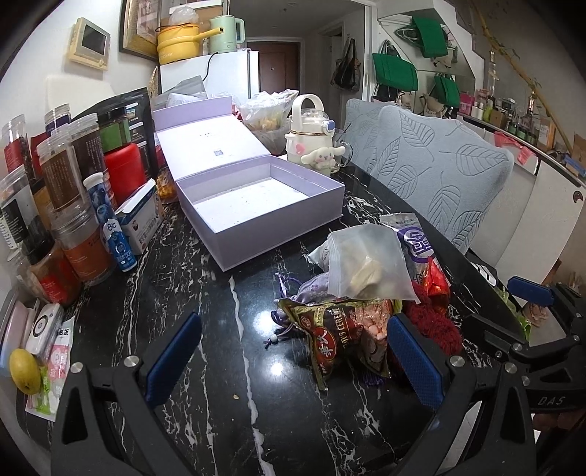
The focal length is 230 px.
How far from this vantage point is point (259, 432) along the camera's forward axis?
13.5 centimetres

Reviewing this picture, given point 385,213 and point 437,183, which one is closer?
point 385,213

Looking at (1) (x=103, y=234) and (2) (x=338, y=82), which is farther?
(2) (x=338, y=82)

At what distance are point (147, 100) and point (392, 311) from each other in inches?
23.68

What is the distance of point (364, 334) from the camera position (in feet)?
0.49

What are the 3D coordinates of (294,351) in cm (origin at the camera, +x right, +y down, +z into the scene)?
(0.2, 9.8, 19.6)

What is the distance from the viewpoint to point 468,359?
0.17m

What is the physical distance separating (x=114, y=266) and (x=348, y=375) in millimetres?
351

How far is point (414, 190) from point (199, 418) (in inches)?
24.11

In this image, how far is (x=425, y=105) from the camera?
1.74 metres

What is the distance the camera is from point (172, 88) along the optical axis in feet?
1.72

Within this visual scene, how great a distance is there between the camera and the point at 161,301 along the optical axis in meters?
0.23

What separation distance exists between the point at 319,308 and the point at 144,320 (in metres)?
0.20

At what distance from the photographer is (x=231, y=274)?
0.27 m

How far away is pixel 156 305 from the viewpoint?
22.9cm

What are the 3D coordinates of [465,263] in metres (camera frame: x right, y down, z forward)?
(0.283, 0.026, 0.286)

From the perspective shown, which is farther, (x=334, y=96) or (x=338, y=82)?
(x=334, y=96)

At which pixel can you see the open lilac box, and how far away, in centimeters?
(264, 204), 40.2 centimeters
